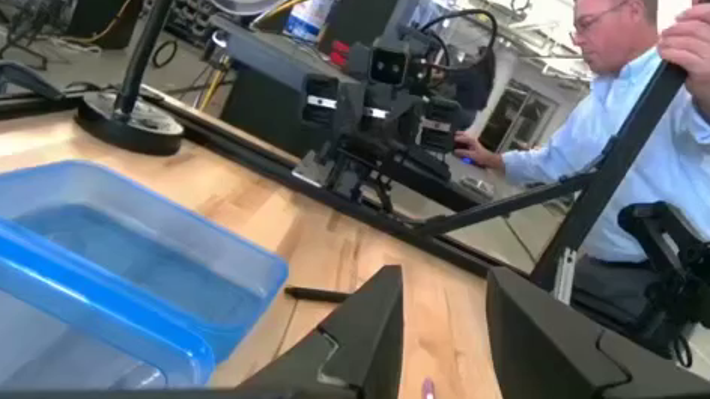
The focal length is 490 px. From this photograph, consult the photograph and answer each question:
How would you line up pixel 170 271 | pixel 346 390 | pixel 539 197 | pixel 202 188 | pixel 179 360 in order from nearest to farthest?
pixel 346 390, pixel 179 360, pixel 170 271, pixel 202 188, pixel 539 197

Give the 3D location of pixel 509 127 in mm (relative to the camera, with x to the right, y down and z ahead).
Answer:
(1282, -598, 3937)

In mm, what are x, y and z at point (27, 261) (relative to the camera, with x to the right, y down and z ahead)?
(-200, 38, 317)

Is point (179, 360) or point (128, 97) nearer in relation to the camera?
point (179, 360)

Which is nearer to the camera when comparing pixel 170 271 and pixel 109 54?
pixel 170 271

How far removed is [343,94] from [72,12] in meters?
3.327

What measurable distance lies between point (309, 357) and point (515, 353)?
0.038 m

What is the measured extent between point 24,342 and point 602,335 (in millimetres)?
307

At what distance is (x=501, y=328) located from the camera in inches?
3.52

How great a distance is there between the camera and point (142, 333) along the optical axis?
30.8 cm

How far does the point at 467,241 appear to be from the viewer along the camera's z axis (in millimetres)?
740

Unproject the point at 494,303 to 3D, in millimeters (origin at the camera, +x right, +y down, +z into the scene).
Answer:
(27, 20, 93)

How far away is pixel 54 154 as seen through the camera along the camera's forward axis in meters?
0.458

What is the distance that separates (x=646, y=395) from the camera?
51 mm

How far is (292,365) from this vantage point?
0.209 ft

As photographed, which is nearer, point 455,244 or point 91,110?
point 91,110

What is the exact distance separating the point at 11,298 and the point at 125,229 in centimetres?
10.7

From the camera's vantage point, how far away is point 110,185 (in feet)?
1.441

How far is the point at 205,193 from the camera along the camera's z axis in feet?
1.700

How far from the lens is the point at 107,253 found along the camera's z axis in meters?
0.364

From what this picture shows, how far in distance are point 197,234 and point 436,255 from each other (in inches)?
13.55

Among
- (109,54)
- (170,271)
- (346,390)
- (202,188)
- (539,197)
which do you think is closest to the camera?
(346,390)

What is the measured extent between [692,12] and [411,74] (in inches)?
14.03
